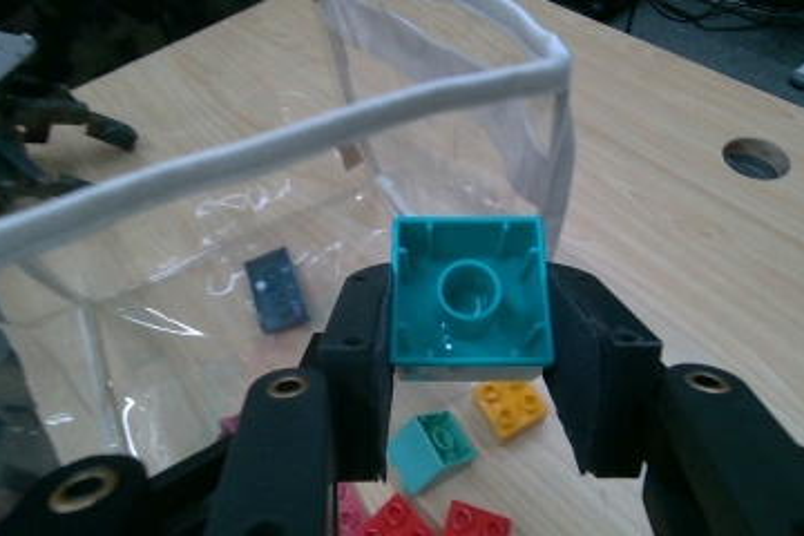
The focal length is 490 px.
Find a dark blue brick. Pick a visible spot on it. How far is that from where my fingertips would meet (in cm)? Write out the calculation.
Where the fingertips would meet: at (463, 296), depth ≈ 11.2 cm
Dark blue brick: at (278, 289), depth ≈ 33.1 cm
Forward = object depth − fingertip depth = 33.1 − 11.2 = 21.9 cm
Right of the fingertips ≈ -10.9 cm
Down from the fingertips ≈ 0.8 cm
Distance = √(forward² + right² + down²) = √(21.9² + (-10.9)² + 0.8²) = 24.5 cm
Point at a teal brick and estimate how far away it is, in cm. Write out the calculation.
Position in the image: (470, 293)
Edges: (468, 218), (471, 379)
Apparent size = √((471 − 468)² + (379 − 218)²) = 161 px
Physical size ≈ 3.3 cm
Depth = focal length × physical size ÷ apparent size = 490 × 3.3 ÷ 161 = 10.0 cm
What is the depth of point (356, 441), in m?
0.07
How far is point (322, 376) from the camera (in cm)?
7.0
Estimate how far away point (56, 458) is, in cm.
28.8
